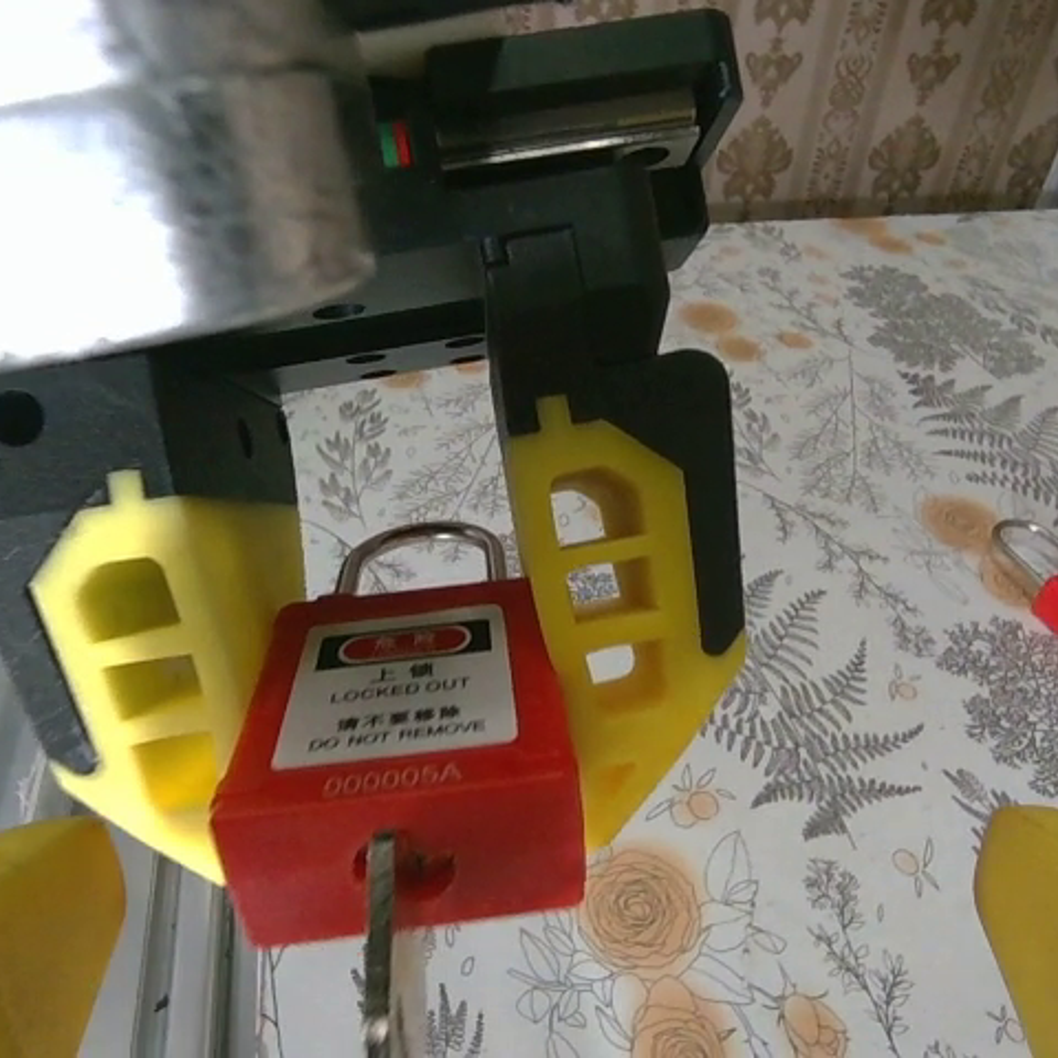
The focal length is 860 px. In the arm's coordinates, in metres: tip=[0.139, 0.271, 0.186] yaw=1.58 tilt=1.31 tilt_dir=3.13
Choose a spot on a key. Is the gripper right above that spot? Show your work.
Key: pixel (382, 951)
Where the gripper would land: (550, 856)
Error right in the picture ≈ -0.017 m
Error up in the picture ≈ -0.012 m
Picture right, in the arm's axes = (cos(yaw), sin(yaw)) = (cos(1.58), sin(1.58)) = (-0.009, 1.000)
Picture up, in the arm's axes = (-sin(yaw), cos(yaw)) = (-1.000, -0.009)
Move = error right · picture right + error up · picture up = -0.017 · (-0.009, 1.000) + (-0.012) · (-1.000, -0.009) = (0.012, -0.017) m
Target = tip + move = (0.139, 0.271) + (0.012, -0.017) = (0.151, 0.254) m
Length of the move = √(0.012² + (-0.017)²) = 0.021 m
Lined up (within 0.02 m)? 0.021 ≥ 0.02, so no
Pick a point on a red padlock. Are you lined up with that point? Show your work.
Red padlock: pixel (406, 761)
Where the gripper would land: (550, 856)
Error right in the picture ≈ -0.016 m
Error up in the picture ≈ 0.006 m
Picture right, in the arm's axes = (cos(yaw), sin(yaw)) = (cos(1.58), sin(1.58)) = (-0.009, 1.000)
Picture up, in the arm's axes = (-sin(yaw), cos(yaw)) = (-1.000, -0.009)
Move = error right · picture right + error up · picture up = -0.016 · (-0.009, 1.000) + 0.006 · (-1.000, -0.009) = (-0.006, -0.016) m
Target = tip + move = (0.139, 0.271) + (-0.006, -0.016) = (0.133, 0.255) m
Length of the move = √((-0.006)² + (-0.016)²) = 0.017 m
Lined up (within 0.02 m)? 0.017 < 0.02, so yes
